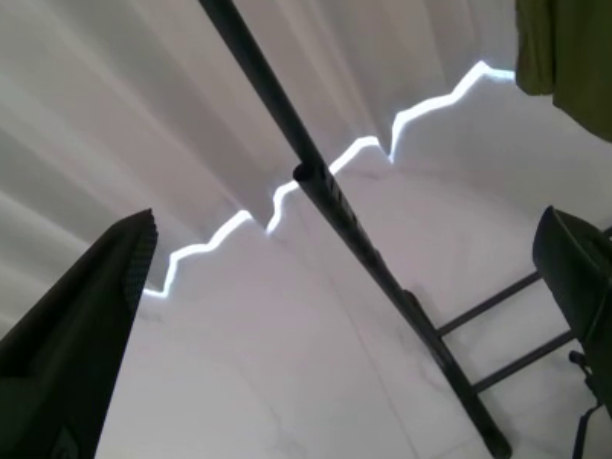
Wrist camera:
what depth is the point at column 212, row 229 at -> Estimated at 58.7 inches.
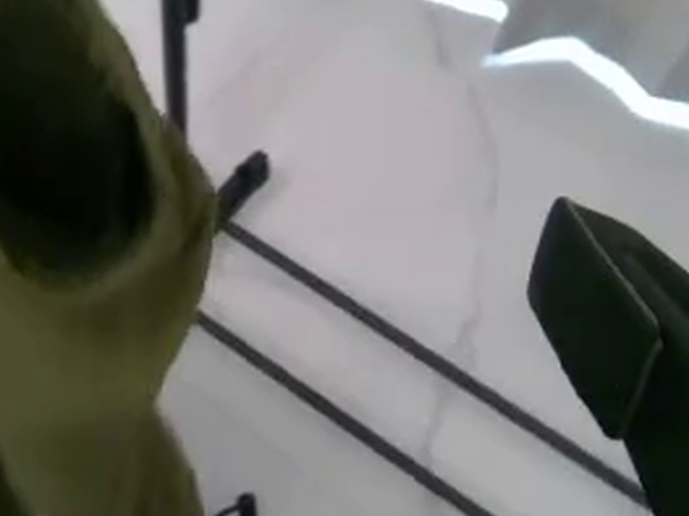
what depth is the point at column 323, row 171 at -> Estimated at 51.9 inches.
